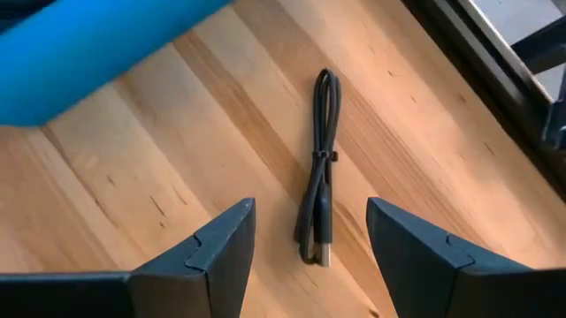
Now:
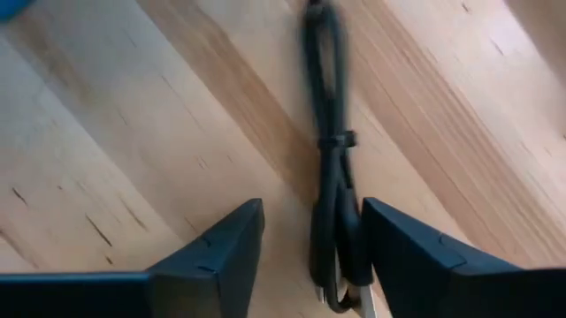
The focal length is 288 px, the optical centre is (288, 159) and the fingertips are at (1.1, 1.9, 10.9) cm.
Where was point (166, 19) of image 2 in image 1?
[206, 77]
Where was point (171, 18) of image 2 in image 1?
[209, 76]
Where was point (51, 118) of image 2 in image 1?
[135, 134]
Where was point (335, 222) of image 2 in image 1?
[314, 204]
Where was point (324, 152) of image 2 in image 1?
[315, 160]
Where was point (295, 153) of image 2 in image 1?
[286, 163]
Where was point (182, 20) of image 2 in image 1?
[216, 77]
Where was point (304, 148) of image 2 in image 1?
[292, 160]
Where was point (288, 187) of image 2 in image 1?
[280, 183]
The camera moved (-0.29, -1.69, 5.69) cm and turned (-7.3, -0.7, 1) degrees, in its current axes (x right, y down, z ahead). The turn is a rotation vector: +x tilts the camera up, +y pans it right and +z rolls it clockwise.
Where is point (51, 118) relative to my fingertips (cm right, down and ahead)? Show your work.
In image 1: (135, 134)
Lens distortion: small
Corrected for the turn = (135, 134) rotated by (7.3, 0.7, -1) degrees = (136, 99)
Disparity in x = 136 - 51 = 85 px
Pixels from centre = 136 - 288 = -152 px
Depth = (focal length · move right - pixels from centre · move ahead) / disparity = (288 · (-0.29) - (-152) · 5.69) / 85 = (-83.52 - (-864.88)) / 85 = 781.36 / 85 = 9.2 cm
Right of the camera = (x - centre x) · depth / focal length = (51 - 288) · 9.2 / 288 = -7.6 cm
Down from the camera = (y - centre y) · depth / focal length = (118 - 159) · 9.2 / 288 = -1.3 cm
Offset = (right, down, depth) - fingertips = (-7.6, -1.3, 9.2) - (1.1, 1.9, 10.9) = (-8.7, -3.2, -1.7) cm
Between the fingers? no
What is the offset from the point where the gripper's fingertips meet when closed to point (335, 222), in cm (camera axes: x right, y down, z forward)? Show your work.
In image 1: (314, 204)
Lens distortion: small
Corrected for the turn = (314, 204) rotated by (7.3, 0.7, -1) degrees = (318, 166)
Disparity in y = 166 - 222 = -56 px
Pixels from centre = 166 - 159 = 7 px
Depth = (focal length · move down - pixels from centre · move ahead) / disparity = (288 · (-1.69) - 7 · 5.69) / (-56) = (-486.72 - 39.83) / (-56) = -526.55 / (-56) = 9.4 cm
Right of the camera = (x - centre x) · depth / focal length = (335 - 288) · 9.4 / 288 = 1.5 cm
Down from the camera = (y - centre y) · depth / focal length = (222 - 159) · 9.4 / 288 = 2.1 cm
Offset = (right, down, depth) - fingertips = (1.5, 2.1, 9.4) - (1.1, 1.9, 10.9) = (0.4, 0.2, -1.5) cm
Between the fingers? yes
